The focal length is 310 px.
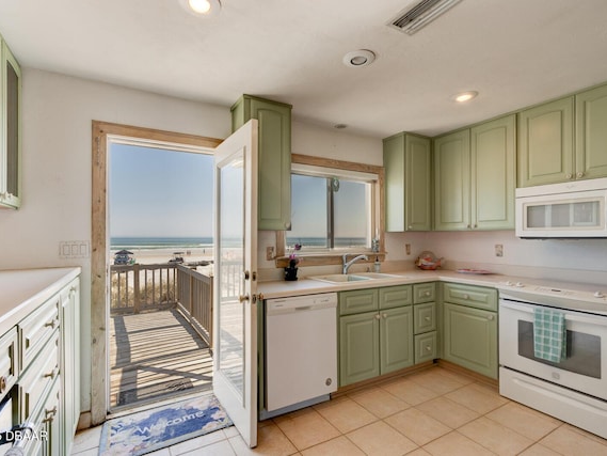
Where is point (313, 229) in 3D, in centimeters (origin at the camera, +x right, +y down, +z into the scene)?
(10, 1, 335)

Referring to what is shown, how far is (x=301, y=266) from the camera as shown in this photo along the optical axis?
10.2 ft

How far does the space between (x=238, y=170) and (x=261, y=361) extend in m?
1.34

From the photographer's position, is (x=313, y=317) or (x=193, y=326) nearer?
(x=313, y=317)

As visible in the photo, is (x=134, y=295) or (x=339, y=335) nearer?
(x=339, y=335)

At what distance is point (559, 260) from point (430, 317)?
1.22 metres

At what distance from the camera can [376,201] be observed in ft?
12.0

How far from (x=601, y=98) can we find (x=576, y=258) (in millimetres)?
1279

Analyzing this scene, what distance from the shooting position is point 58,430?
4.85 ft

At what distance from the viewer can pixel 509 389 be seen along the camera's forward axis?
251cm

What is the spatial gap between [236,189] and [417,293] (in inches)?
77.6

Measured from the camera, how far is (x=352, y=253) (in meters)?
3.44

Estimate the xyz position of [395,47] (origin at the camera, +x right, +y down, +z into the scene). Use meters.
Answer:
(0.54, -1.07, 1.86)

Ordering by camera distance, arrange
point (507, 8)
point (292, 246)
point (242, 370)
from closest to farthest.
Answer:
point (507, 8) → point (242, 370) → point (292, 246)

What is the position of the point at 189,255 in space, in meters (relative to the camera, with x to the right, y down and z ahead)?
(-2.40, 0.58, 6.63)

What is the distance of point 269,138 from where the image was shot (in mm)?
2590

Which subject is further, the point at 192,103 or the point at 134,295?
the point at 134,295

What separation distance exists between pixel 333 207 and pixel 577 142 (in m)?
2.11

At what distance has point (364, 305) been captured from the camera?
105 inches

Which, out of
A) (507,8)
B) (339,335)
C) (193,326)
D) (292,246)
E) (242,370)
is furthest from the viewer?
(193,326)

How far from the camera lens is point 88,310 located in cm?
218

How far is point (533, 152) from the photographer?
2707 mm

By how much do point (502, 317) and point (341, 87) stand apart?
2.25 meters
